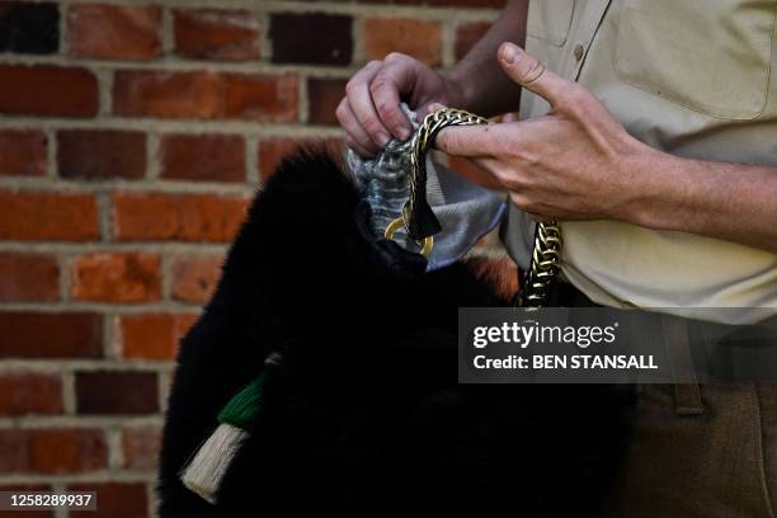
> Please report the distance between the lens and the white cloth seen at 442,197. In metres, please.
1.23 m
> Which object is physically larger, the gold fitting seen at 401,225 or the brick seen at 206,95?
the brick
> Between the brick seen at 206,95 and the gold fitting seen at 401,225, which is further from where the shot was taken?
the brick
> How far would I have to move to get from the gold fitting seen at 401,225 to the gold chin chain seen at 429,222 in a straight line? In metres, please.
0.03 m
